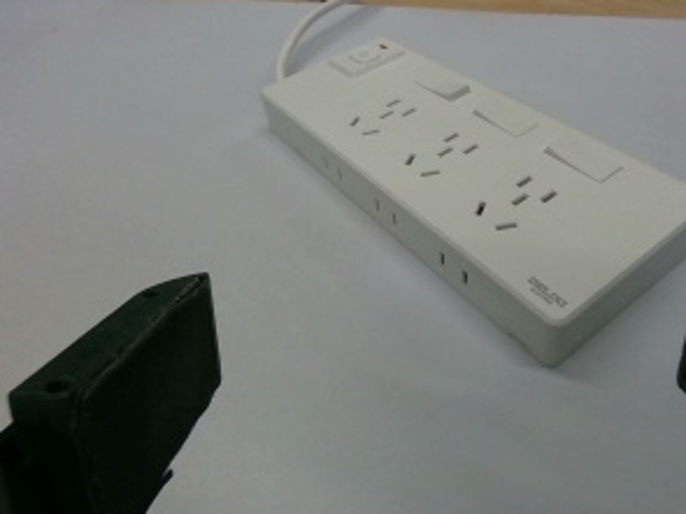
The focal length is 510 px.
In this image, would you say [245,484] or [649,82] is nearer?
[245,484]

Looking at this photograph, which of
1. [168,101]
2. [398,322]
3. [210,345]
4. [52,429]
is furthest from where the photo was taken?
[168,101]

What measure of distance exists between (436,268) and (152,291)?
0.430ft

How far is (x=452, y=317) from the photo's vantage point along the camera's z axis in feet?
0.612

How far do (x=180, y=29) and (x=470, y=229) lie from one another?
0.360 metres

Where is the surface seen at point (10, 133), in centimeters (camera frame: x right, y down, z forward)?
(-21.7, -8.1, 35.7)

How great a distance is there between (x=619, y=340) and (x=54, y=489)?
0.541 ft

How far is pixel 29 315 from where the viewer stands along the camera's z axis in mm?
233

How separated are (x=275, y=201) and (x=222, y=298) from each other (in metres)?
0.061

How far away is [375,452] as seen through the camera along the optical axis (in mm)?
158

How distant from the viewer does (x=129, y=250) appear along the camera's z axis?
0.251 m

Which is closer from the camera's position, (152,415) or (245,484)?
(152,415)

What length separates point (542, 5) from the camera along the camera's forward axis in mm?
401

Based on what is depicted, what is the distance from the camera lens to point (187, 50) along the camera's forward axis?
1.323ft

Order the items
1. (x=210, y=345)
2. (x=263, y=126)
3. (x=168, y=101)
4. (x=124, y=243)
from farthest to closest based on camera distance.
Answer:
(x=168, y=101) > (x=263, y=126) > (x=124, y=243) > (x=210, y=345)

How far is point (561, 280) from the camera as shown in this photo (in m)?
0.158

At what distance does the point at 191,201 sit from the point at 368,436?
0.160 metres

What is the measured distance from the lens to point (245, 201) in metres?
0.259

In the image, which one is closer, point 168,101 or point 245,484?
point 245,484

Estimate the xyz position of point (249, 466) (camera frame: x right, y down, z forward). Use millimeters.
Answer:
(-29, 66, 164)

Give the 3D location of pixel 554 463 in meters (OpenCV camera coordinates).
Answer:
(0.063, 0.062, 0.143)

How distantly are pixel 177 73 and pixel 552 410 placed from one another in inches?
13.44

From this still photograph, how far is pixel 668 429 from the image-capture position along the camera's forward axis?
0.142 metres
